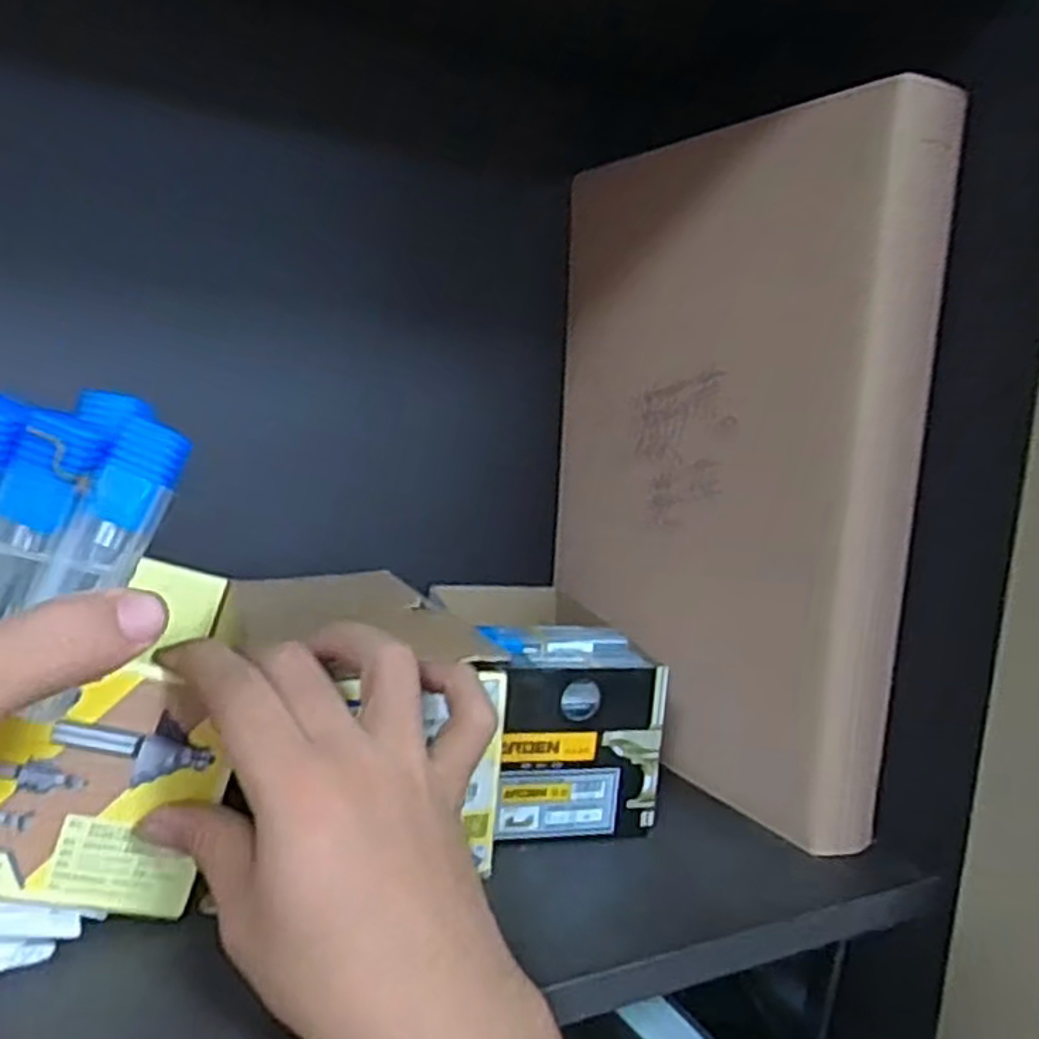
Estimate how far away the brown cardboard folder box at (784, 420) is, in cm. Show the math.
Edges: (909, 76), (808, 855)
True size ≈ 48.9 cm
Size in the image = √((909 - 808)² + (855 - 76)²) = 786 px
Focal length ≈ 890 px
Depth = focal length × true size / size in the image = 890 × 48.9 / 786 = 55.4 cm
